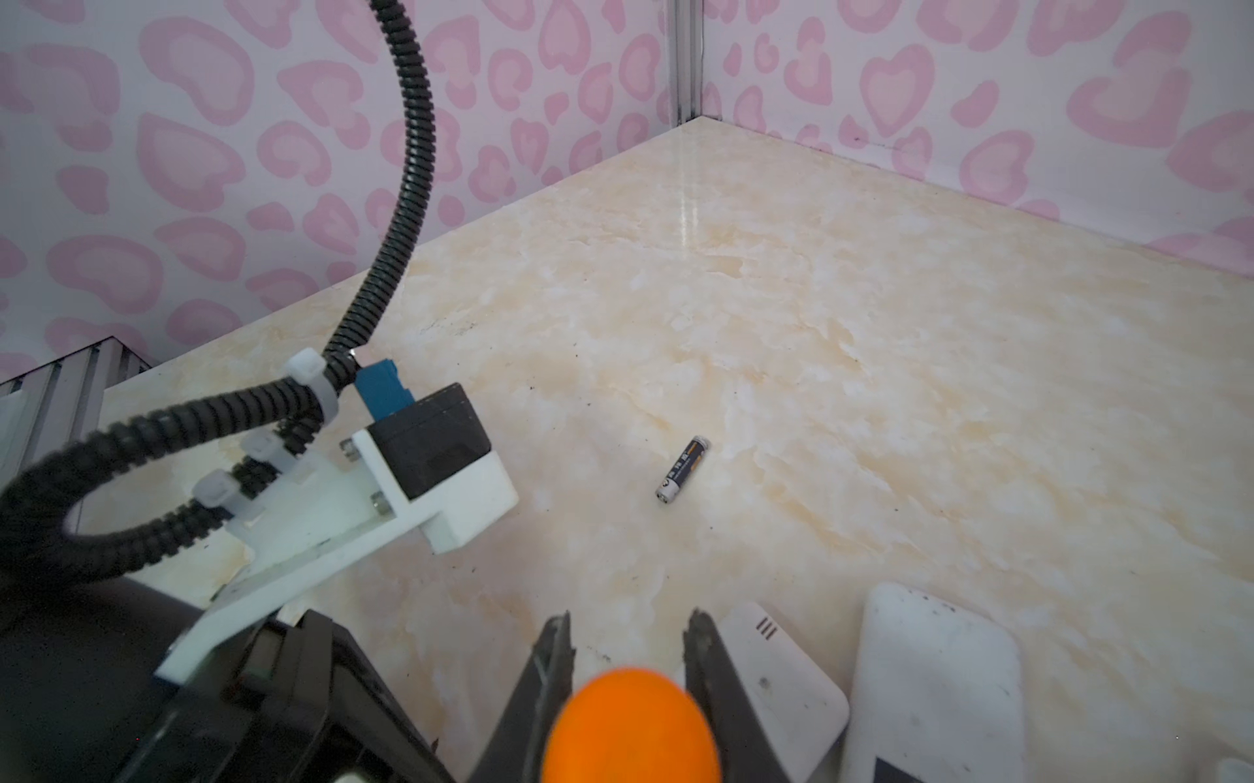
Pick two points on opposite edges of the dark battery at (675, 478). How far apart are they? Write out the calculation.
Real size ≈ 4.4 cm
Edge pixels: (661, 500), (703, 438)
Apparent size = sqrt((703 - 661)^2 + (500 - 438)^2) = 75 px
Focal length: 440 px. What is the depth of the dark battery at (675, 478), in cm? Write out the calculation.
Depth = focal length * real size / apparent size = 440 * 4.4 / 75 = 25.8 cm
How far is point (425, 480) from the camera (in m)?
0.14
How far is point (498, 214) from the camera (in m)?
0.50
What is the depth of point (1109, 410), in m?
0.25
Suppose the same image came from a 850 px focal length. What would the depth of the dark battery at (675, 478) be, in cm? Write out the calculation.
Depth = focal length * real size / apparent size = 850 * 4.4 / 75 = 49.9 cm
